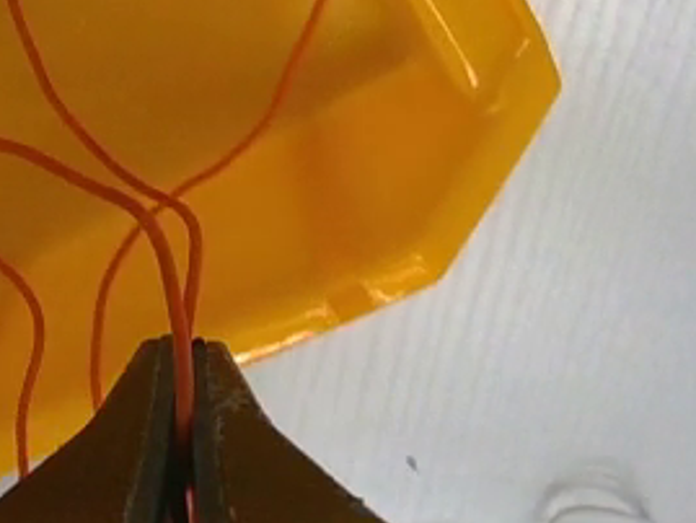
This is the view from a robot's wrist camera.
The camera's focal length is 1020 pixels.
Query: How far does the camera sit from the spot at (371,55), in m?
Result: About 0.245 m from the camera.
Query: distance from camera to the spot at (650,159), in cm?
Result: The depth is 26.8 cm.
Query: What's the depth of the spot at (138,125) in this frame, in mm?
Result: I'd say 248 mm.
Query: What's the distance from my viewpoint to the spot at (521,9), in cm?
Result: The spot at (521,9) sits about 21.3 cm away.
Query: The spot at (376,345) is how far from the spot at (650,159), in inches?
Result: Just about 3.4 in.
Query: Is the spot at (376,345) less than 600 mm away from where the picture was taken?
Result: Yes.
